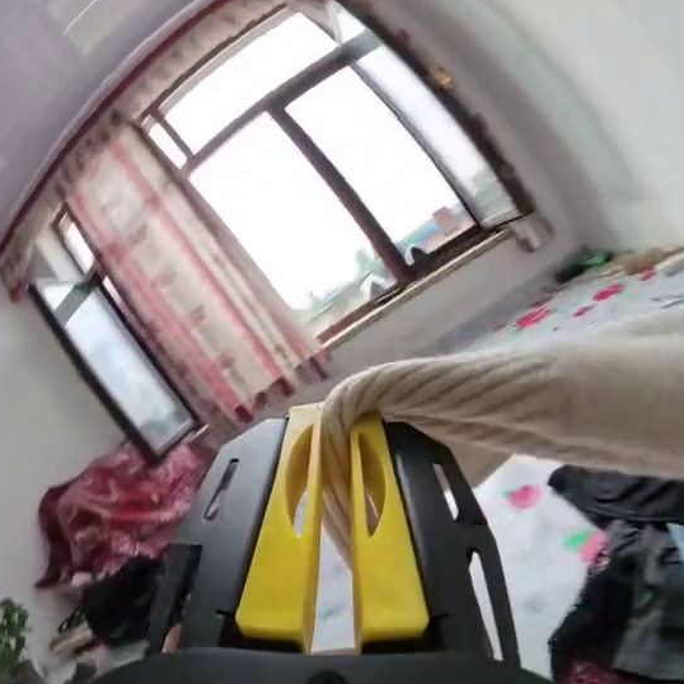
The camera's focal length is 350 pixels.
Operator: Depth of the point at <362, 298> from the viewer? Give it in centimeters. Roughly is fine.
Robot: It's 225cm away.
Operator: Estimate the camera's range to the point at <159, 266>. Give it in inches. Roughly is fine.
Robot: Around 82in.
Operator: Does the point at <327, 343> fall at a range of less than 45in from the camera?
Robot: No.
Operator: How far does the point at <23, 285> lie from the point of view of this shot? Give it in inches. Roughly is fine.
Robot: Depth: 82in.
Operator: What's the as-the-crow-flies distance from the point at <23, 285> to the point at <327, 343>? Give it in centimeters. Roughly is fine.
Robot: Best guess: 238cm.
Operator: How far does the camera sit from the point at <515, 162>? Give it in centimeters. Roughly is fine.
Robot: The point at <515, 162> sits about 191cm away.
